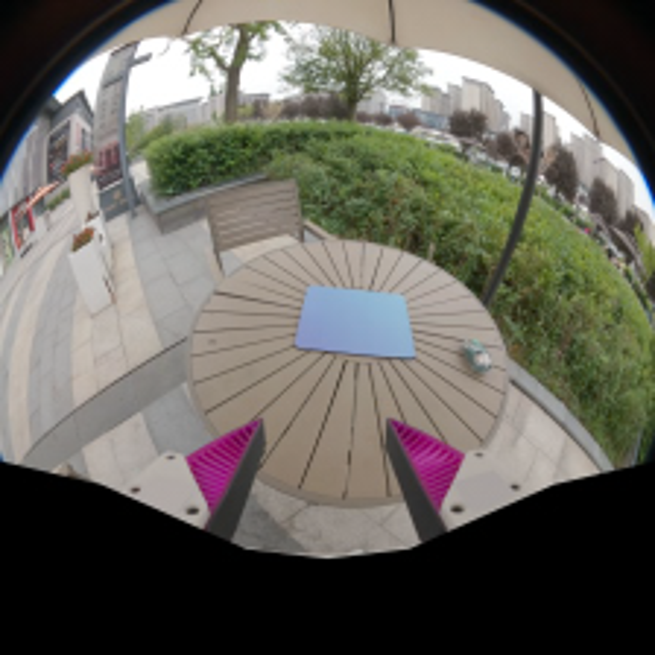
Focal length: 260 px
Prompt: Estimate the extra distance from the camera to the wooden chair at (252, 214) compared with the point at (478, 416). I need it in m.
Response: 0.690

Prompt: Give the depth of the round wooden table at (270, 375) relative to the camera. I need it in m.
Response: 0.491

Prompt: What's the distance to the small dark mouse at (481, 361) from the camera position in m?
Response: 0.507

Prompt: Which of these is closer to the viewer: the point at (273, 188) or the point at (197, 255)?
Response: point at (273, 188)

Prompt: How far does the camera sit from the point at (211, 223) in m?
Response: 1.041

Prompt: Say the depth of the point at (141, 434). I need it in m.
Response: 1.040

